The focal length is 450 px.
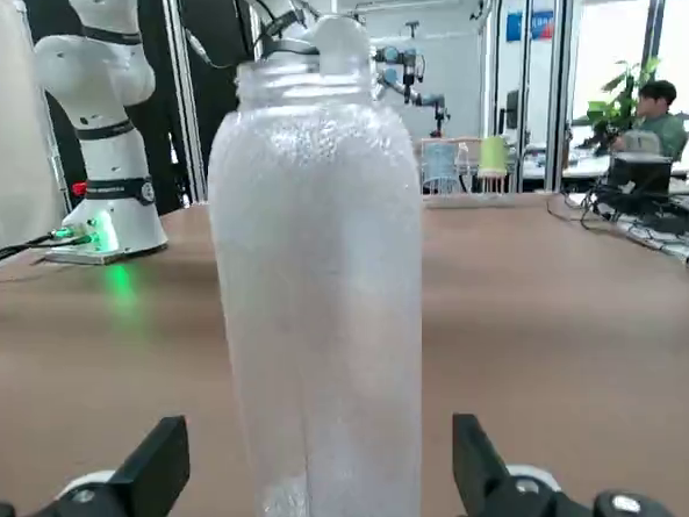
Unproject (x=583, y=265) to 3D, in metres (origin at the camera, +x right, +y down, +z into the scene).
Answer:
(0.364, 0.011, 0.677)

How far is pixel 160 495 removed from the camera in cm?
11.9

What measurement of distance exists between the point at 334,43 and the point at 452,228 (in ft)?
2.765

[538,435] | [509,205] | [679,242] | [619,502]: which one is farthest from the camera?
[509,205]

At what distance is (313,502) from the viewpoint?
7.54 inches

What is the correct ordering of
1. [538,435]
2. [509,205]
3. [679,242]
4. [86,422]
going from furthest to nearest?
[509,205], [679,242], [86,422], [538,435]

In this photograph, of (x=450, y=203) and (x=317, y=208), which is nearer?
(x=317, y=208)

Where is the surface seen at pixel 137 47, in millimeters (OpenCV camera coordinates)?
(-388, -397, 843)

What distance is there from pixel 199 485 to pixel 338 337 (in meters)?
0.190

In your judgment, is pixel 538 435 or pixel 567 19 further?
pixel 567 19

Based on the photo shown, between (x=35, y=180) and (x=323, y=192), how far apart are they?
5.875 feet

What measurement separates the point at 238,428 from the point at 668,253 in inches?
28.38

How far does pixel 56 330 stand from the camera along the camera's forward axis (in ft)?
1.777

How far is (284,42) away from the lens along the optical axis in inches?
6.35

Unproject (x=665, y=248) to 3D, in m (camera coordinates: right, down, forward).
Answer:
(0.530, -0.017, 0.733)

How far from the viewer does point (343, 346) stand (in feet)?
0.562

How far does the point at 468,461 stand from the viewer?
0.118 metres

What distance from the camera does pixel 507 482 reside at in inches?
3.87

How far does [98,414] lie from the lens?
0.370 meters

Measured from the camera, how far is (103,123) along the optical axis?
78.6 centimetres

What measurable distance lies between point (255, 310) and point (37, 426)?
11.97 inches

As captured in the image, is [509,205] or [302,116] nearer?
[302,116]

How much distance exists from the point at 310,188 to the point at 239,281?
4.7cm
